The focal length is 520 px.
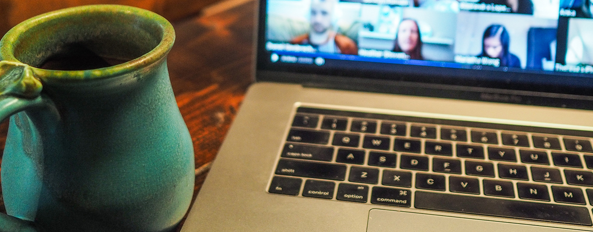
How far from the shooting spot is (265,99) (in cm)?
52

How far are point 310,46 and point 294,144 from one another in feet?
0.38

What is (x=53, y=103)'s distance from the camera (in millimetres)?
265

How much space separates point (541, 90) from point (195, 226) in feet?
1.13

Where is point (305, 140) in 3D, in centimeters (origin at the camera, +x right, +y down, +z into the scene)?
(1, 2, 45)

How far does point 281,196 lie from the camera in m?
0.40

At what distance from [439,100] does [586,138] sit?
13cm

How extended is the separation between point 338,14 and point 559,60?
0.69ft

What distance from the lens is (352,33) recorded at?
0.51 m

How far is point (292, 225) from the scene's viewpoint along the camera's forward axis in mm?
369

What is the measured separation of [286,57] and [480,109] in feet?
0.64

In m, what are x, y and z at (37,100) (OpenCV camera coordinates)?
(-0.13, -0.01, 0.26)

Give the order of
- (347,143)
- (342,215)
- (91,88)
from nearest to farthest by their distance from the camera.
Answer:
(91,88) < (342,215) < (347,143)

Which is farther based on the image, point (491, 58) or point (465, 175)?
point (491, 58)

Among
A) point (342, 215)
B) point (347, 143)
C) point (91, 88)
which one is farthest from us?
point (347, 143)

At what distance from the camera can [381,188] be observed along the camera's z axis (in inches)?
15.8

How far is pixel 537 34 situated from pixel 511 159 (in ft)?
0.44

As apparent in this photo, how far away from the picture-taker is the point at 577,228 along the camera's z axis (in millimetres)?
370

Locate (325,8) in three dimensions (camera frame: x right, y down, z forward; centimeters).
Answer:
(3, -11, 51)

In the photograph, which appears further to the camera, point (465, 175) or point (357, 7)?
point (357, 7)

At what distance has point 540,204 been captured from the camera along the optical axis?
0.39 m

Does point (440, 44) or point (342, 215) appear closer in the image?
point (342, 215)

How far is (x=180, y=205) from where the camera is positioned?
0.34m
